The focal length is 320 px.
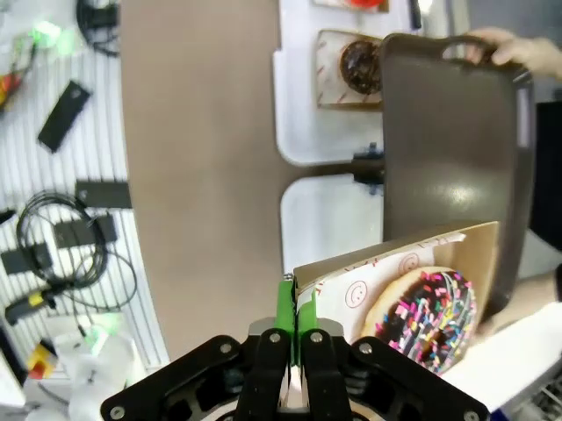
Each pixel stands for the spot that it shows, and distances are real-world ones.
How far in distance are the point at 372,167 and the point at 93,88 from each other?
1.849 feet

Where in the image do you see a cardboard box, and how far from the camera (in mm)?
[396, 260], 175 mm

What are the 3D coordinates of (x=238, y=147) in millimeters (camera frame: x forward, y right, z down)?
(501, -70, -112)

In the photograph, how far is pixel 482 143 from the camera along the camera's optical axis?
1.136 feet

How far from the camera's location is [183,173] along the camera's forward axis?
0.491 metres

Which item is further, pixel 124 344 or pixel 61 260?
pixel 124 344

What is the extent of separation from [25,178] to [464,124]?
817 mm

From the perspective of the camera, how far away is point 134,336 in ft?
2.306

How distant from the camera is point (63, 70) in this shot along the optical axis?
49.8 centimetres

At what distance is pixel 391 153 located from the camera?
0.315 metres

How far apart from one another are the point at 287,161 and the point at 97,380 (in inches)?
23.09

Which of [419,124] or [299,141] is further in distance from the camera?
[299,141]

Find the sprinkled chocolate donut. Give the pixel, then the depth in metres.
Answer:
[424, 317], 0.173 metres

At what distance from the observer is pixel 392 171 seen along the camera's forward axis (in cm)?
32.0

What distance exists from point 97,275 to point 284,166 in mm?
483

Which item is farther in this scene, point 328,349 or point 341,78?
point 341,78

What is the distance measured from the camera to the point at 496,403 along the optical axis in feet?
3.475

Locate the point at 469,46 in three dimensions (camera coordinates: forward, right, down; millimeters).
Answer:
(309, 234, -214)

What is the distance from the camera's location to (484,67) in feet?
1.050
